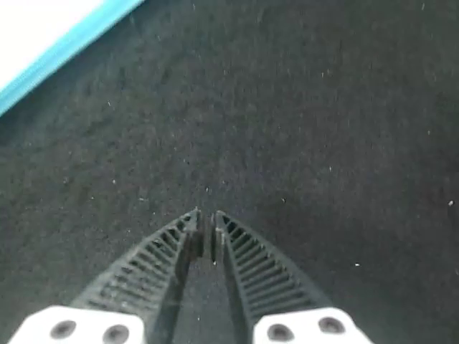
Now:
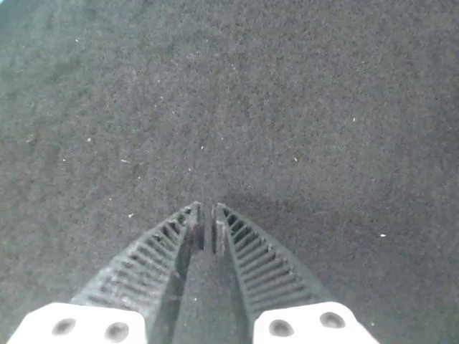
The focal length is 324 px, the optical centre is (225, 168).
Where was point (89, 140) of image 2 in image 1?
[114, 181]
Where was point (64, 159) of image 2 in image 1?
[92, 197]
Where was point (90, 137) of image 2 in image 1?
[115, 180]
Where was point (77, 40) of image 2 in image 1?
[109, 103]
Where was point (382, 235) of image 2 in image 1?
[357, 263]
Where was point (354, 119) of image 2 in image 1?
[330, 166]
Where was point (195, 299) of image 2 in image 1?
[199, 318]
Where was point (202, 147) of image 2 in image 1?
[207, 188]
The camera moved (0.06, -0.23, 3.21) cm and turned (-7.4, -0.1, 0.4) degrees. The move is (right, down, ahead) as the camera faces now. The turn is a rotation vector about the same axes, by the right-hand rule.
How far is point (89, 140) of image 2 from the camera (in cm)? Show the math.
Same point in image 1: (114, 181)
Lens distortion: small
Corrected for the turn = (114, 181) rotated by (7.4, 0.1, -0.4) degrees = (114, 140)
Parallax in x = 114 − 89 = 25 px
Pixels from centre = 114 − 225 = -111 px
Depth = (focal length × move right − pixels from centre × move ahead) ÷ parallax = (324 × 0.06 − (-111) × 3.21) ÷ 25 = (19.44 − (-356.31)) ÷ 25 = 375.75 ÷ 25 = 15.0 cm
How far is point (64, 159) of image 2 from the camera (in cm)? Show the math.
Same point in image 1: (92, 197)
Lens distortion: small
Corrected for the turn = (92, 197) rotated by (7.4, 0.1, -0.4) degrees = (93, 156)
Parallax in x = 93 − 64 = 29 px
Pixels from centre = 93 − 225 = -132 px
Depth = (focal length × move right − pixels from centre × move ahead) ÷ parallax = (324 × 0.06 − (-132) × 3.21) ÷ 29 = (19.44 − (-423.72)) ÷ 29 = 443.16 ÷ 29 = 15.3 cm
